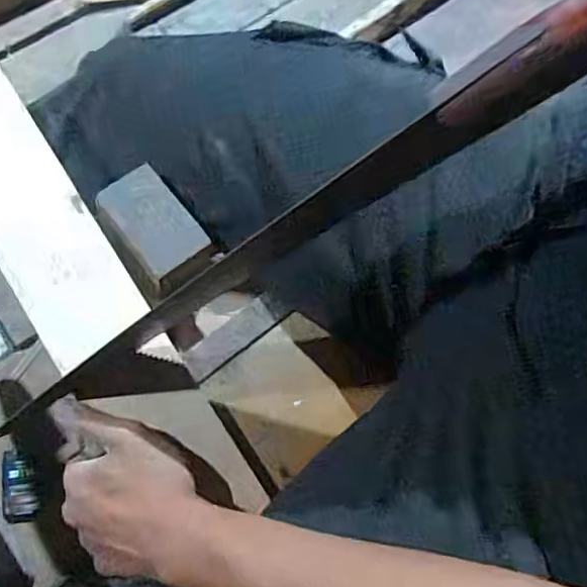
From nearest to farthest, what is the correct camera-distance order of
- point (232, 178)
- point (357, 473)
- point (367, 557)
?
point (367, 557), point (357, 473), point (232, 178)

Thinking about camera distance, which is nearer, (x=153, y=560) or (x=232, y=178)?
(x=153, y=560)

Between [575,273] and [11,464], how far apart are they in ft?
2.56

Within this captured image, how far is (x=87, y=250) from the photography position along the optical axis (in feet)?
1.55

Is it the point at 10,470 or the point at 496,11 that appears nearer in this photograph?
the point at 496,11

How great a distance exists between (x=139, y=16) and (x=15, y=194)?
789 millimetres

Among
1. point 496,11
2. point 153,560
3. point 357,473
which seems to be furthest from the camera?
point 496,11

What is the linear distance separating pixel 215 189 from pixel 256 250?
6.2 centimetres

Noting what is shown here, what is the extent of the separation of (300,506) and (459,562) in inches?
4.51

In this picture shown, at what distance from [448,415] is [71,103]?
1.441 ft

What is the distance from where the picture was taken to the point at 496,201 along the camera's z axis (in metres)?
0.42

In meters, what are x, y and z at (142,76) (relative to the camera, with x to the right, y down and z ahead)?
(-0.133, -0.186, 0.539)

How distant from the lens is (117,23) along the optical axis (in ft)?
3.74

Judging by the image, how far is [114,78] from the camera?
0.54 metres

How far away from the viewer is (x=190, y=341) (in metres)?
0.49

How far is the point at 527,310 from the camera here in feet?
1.30

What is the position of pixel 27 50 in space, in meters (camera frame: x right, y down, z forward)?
(-0.478, -0.432, 1.086)

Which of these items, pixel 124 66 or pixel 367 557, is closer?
pixel 367 557

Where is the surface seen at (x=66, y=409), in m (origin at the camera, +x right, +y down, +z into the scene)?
(-0.167, 0.085, 0.426)

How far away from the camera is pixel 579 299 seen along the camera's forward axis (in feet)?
1.25

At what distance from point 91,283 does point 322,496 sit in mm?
235

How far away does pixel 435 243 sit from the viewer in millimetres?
437

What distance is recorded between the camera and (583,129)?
40.3cm
